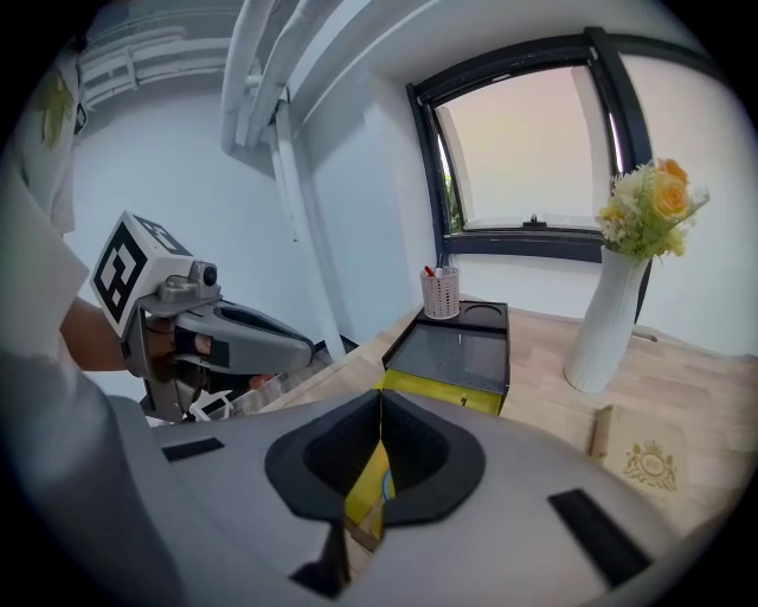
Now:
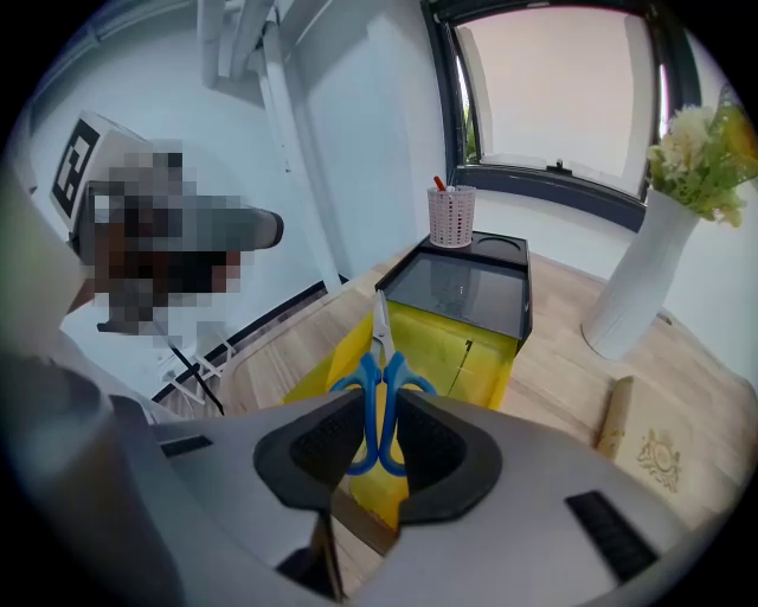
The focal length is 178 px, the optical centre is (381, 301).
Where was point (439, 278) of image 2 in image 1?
[434, 345]
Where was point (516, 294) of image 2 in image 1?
[499, 354]
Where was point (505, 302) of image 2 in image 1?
[490, 363]
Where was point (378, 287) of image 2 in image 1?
[384, 359]
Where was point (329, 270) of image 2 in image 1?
[331, 332]
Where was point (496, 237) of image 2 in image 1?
[480, 304]
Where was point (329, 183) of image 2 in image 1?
[332, 252]
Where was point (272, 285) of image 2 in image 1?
hidden
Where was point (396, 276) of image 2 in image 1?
[398, 348]
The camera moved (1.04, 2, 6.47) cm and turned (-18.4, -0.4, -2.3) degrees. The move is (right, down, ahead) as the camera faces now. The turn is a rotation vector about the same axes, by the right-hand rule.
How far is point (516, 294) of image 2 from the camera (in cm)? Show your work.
Same point in image 1: (499, 354)
Lens distortion: too large to triangulate
Depth ≈ 21.4 cm
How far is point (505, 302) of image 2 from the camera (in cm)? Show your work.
Same point in image 1: (490, 363)
Lens distortion: too large to triangulate
Depth ≈ 20.9 cm
